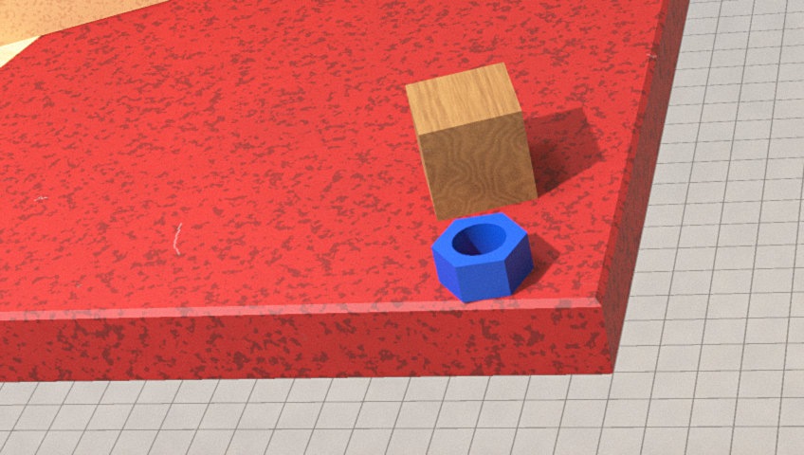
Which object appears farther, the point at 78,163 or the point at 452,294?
the point at 78,163

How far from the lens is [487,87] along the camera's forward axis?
2.109ft

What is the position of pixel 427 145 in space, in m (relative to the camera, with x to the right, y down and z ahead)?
(0.008, -0.026, 0.629)

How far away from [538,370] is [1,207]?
21.2cm

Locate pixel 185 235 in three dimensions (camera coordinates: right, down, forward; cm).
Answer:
(-7.2, 0.3, 66.7)

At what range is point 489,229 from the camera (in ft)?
2.018

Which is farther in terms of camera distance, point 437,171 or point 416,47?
point 416,47

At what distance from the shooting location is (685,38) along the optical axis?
2.278 meters

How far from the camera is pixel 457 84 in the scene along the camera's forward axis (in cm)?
64.8

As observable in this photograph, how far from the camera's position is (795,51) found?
2.207 meters

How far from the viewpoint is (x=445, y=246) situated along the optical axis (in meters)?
0.608

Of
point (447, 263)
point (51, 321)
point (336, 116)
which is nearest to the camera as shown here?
point (447, 263)

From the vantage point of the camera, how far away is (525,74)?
71.3 centimetres

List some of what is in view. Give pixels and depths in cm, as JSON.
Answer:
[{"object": "block", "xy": [471, 141], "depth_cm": 63.1}]

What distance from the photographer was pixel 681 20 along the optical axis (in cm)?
76.8

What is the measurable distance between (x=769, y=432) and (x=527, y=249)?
1.136 meters

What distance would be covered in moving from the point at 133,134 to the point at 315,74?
7.1 centimetres

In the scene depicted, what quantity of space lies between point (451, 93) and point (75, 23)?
0.753 ft
